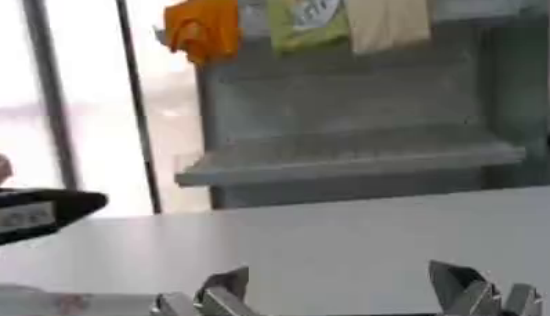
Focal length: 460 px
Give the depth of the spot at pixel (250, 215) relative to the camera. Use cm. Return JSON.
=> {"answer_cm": 62.4}
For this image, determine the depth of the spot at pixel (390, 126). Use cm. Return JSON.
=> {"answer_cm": 148.8}
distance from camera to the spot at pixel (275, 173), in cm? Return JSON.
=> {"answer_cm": 119.3}
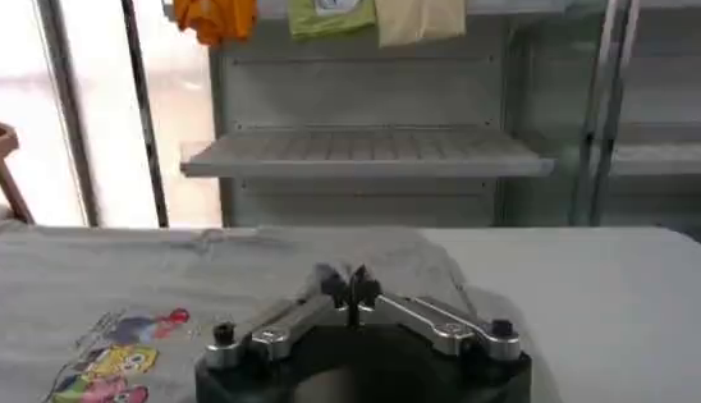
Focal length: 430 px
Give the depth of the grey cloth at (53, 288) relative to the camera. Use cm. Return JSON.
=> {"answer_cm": 38.8}
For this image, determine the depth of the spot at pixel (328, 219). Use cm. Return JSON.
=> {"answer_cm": 143.8}
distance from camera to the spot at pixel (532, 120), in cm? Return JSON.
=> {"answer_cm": 121.1}
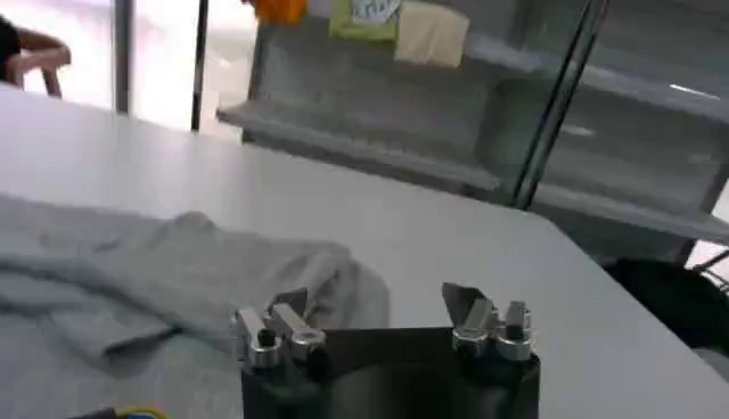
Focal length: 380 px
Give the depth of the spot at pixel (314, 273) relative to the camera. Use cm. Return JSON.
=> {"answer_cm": 31.1}
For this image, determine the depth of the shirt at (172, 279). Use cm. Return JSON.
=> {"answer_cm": 26.1}
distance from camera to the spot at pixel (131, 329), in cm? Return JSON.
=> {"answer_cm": 21.2}
